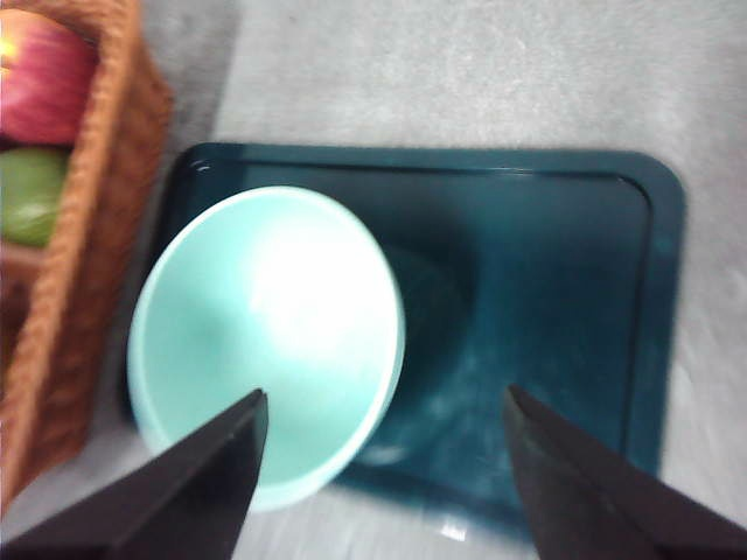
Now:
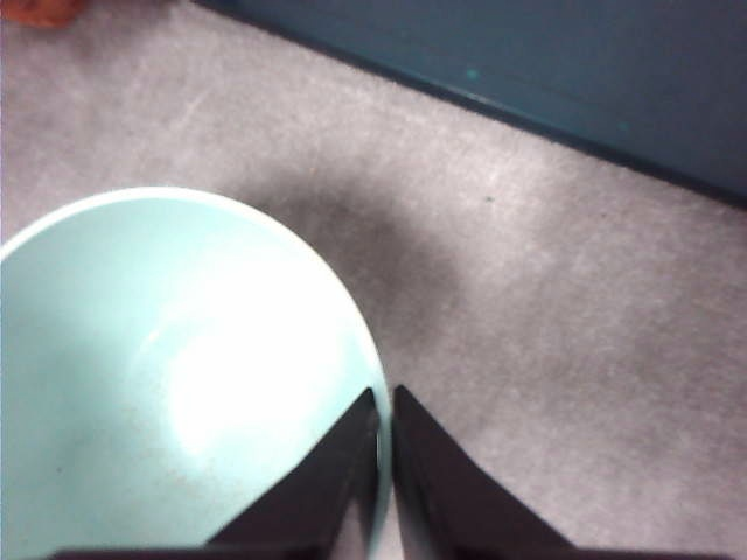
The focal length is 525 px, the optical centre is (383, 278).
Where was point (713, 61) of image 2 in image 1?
[463, 428]
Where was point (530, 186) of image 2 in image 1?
[374, 533]
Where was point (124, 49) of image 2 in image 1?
[117, 466]
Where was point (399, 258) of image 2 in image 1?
out of view
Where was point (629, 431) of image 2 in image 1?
out of view
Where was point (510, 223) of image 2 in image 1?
out of view
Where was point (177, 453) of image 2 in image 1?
out of view
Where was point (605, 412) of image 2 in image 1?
out of view
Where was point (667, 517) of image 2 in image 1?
out of view
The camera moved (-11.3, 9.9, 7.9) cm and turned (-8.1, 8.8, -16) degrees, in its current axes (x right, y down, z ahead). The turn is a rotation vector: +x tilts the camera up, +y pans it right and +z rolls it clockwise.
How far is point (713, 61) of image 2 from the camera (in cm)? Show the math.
Match in image 1: (463, 428)
Lens distortion: small
Without the rotation = (463, 428) rotated by (8.1, -8.8, 16) degrees = (349, 355)
Parallax in x = 349 - 713 = -364 px
Pixels from centre = 349 - 383 = -34 px
Depth = (focal length * move right - pixels from centre * move ahead) / parallax = (525 * (-11.3) - (-34) * 7.9) / (-364) = (-5932.5 - (-268.6)) / (-364) = -5663.9 / (-364) = 15.6 cm
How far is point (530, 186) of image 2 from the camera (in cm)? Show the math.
Match in image 1: (374, 533)
Lens distortion: small
Without the rotation = (374, 533) rotated by (8.1, -8.8, 16) degrees = (238, 429)
Parallax in x = 238 - 530 = -292 px
Pixels from centre = 238 - 383 = -145 px
Depth = (focal length * move right - pixels from centre * move ahead) / parallax = (525 * (-11.3) - (-145) * 7.9) / (-292) = (-5932.5 - (-1145.5)) / (-292) = -4787 / (-292) = 16.4 cm
